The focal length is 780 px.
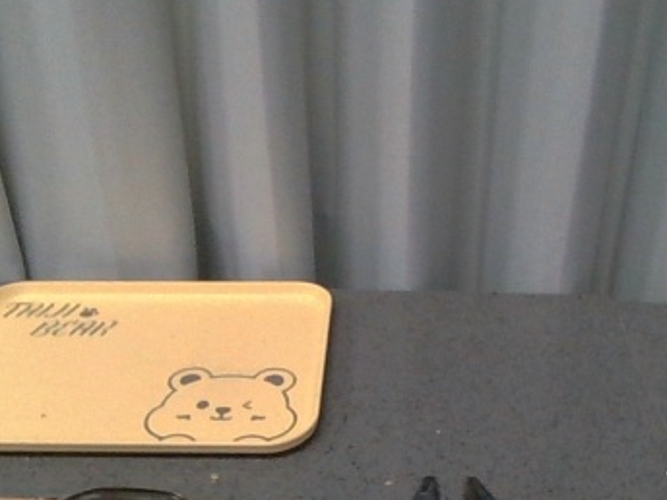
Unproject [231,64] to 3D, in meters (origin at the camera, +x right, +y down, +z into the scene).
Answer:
(-0.083, -0.151, 0.653)

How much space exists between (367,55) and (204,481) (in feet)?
1.220

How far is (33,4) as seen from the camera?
0.633 metres

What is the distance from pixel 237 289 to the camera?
0.723 m

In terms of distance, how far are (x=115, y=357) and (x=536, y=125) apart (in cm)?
40.2

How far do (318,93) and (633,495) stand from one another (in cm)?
41.9

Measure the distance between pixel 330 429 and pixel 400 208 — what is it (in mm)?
240

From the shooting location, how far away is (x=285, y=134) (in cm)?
68.2

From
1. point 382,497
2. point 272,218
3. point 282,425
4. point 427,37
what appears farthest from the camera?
point 272,218

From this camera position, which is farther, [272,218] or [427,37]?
[272,218]

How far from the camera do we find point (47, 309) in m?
0.713

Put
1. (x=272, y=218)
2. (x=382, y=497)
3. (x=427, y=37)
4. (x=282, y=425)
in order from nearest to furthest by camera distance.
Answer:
(x=382, y=497)
(x=282, y=425)
(x=427, y=37)
(x=272, y=218)

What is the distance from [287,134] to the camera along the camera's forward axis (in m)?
0.683

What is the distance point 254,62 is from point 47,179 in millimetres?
220

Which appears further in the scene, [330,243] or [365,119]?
[330,243]

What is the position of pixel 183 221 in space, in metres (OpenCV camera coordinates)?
(-0.138, -0.025, 0.728)

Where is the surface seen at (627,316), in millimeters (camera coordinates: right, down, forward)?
(262, 59, 674)

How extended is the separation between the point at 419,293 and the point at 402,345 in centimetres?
10.0

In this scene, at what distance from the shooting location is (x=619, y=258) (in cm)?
72.3

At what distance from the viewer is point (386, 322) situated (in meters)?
0.680

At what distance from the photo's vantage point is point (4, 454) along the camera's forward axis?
1.739 feet

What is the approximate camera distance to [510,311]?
27.26 inches

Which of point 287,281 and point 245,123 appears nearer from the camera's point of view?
point 245,123
